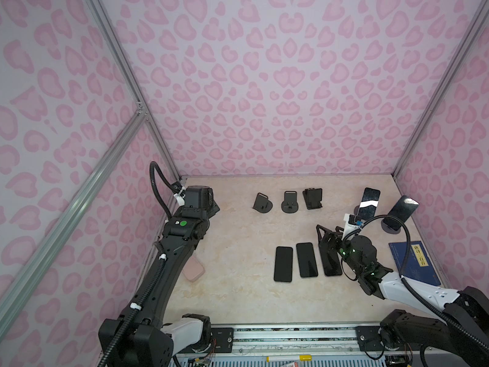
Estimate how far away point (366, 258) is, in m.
0.634
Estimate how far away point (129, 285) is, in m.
0.874
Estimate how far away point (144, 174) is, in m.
0.988
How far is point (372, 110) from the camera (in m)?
0.992
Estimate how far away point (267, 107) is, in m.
0.975
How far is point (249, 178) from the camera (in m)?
1.221
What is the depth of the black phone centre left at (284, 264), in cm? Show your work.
Edge pixels: (284, 246), (284, 282)
Real size ≈ 14.5 cm
Size in the image = 282 - 246 = 36 px
Focal length ≈ 230 px
Depth = focal length * real size / size in the image = 230 * 14.5 / 36 = 92.6 cm
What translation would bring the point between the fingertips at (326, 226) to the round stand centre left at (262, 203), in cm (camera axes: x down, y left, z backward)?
-7.8, 25.3, -19.5
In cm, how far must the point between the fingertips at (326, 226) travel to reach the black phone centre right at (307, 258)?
17.0
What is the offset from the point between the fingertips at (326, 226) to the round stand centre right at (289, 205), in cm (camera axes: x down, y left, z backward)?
-7.1, 12.5, -20.2
